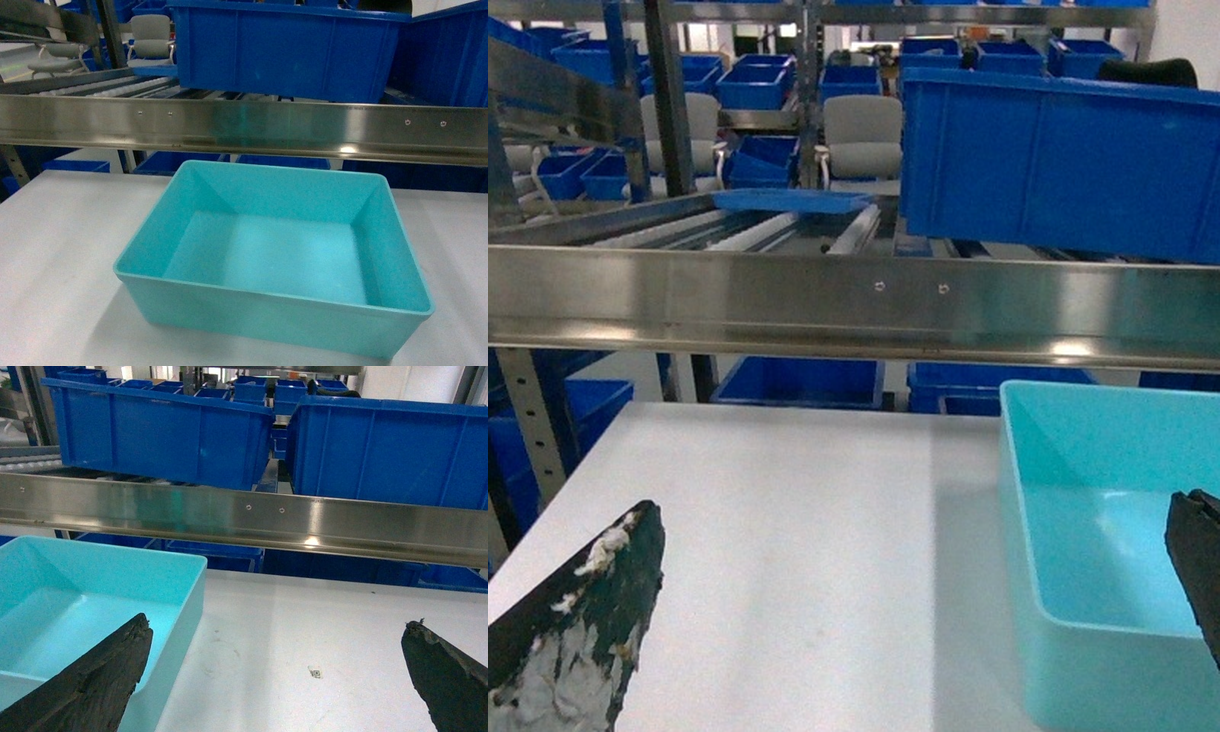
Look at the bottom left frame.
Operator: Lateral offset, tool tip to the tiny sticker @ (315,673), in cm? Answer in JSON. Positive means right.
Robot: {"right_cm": 7.8}
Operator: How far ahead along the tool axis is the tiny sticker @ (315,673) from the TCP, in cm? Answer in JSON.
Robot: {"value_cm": 20.5}
